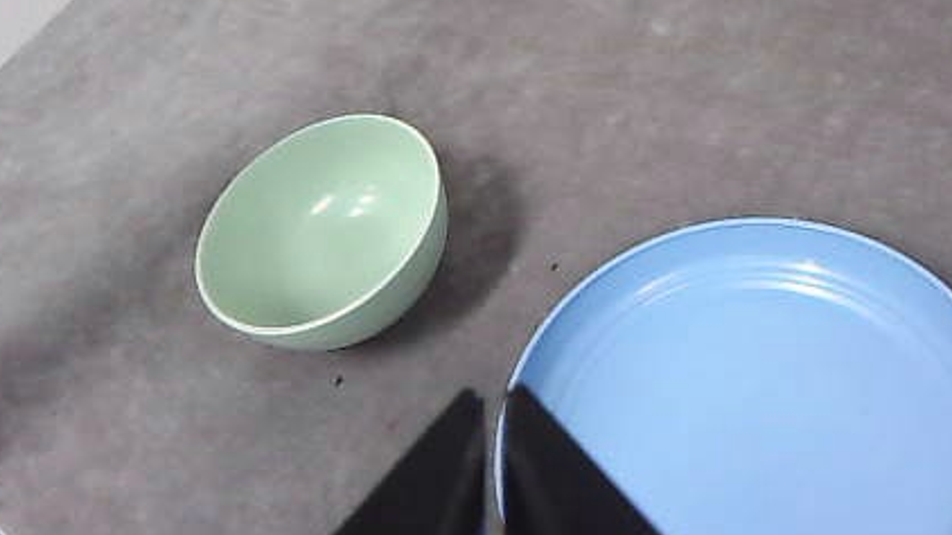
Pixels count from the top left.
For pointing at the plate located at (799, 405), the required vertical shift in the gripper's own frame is down.
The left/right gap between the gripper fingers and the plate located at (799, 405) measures 5.0 in right.
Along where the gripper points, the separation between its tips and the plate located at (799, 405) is 9.8 in.
